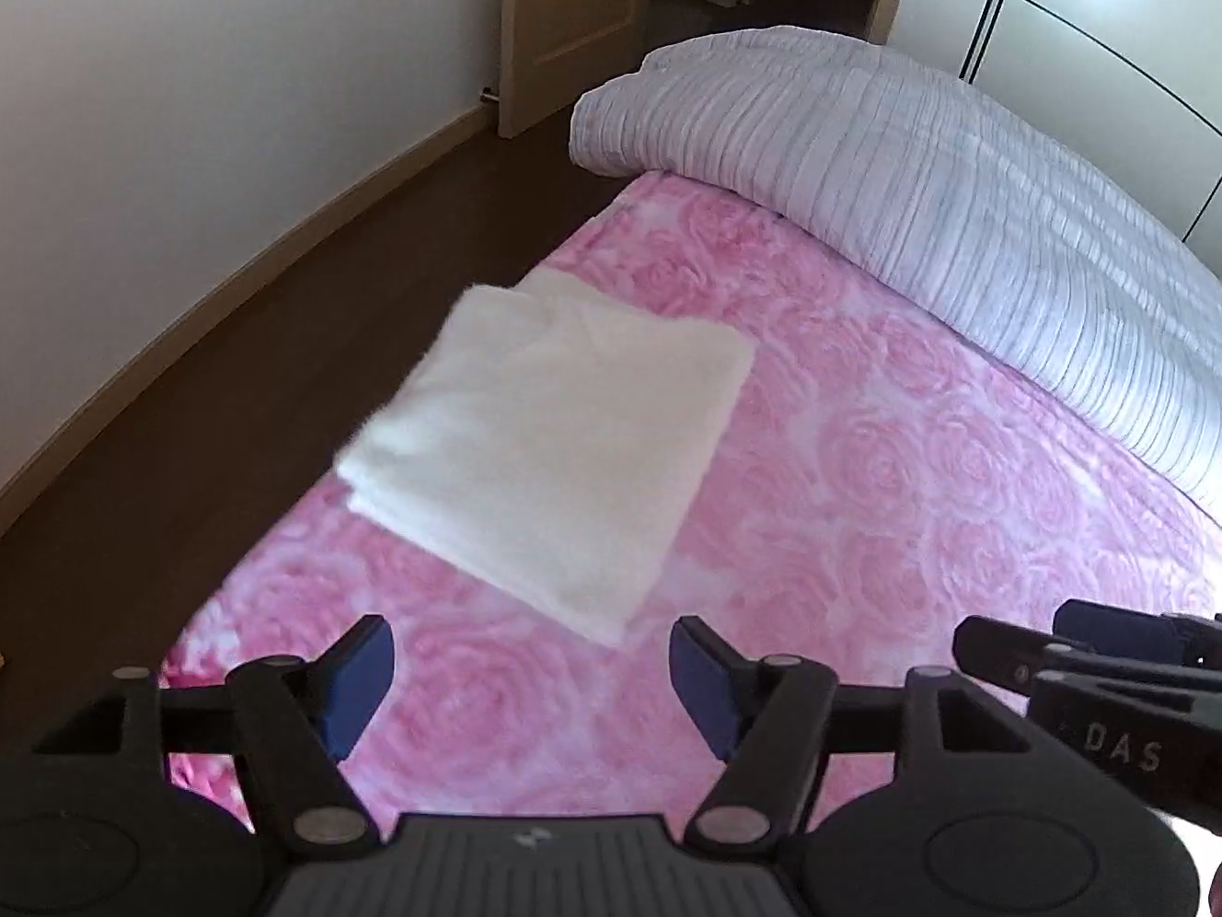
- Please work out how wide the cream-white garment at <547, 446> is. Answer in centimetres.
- around 27.1 cm
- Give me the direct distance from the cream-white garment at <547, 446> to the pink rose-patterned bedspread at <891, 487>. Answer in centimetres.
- around 33.7 cm
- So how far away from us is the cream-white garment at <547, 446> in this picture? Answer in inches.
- around 22.5 in
